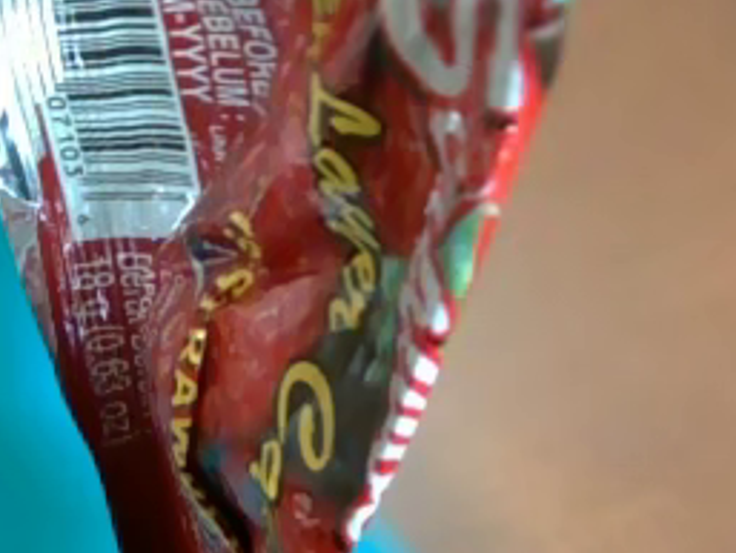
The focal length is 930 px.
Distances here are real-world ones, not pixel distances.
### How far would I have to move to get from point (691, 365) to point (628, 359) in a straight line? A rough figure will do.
2 centimetres

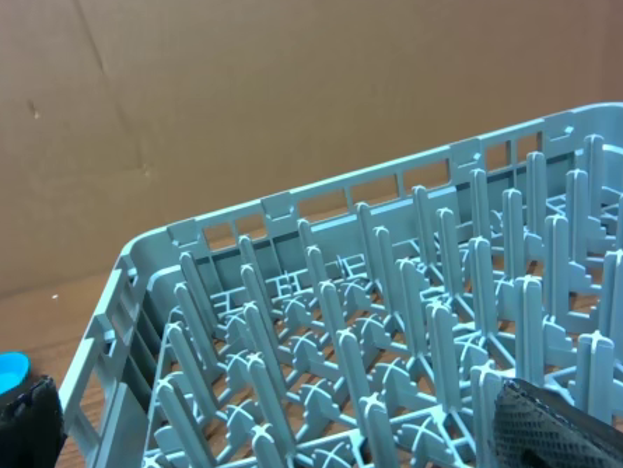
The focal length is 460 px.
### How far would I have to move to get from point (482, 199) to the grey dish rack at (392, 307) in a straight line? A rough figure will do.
14 centimetres

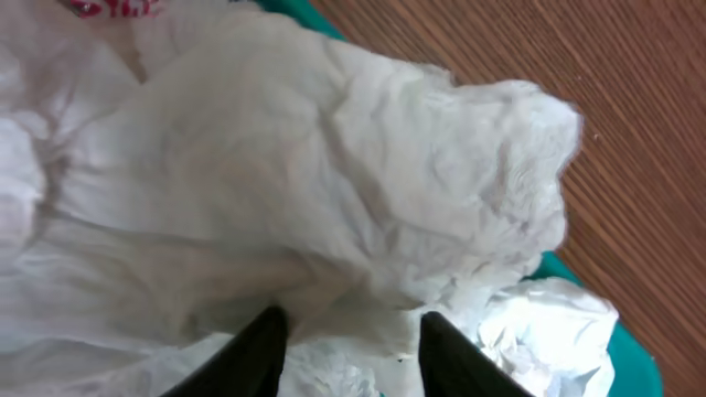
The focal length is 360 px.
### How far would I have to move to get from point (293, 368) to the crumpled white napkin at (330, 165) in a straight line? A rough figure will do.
6 centimetres

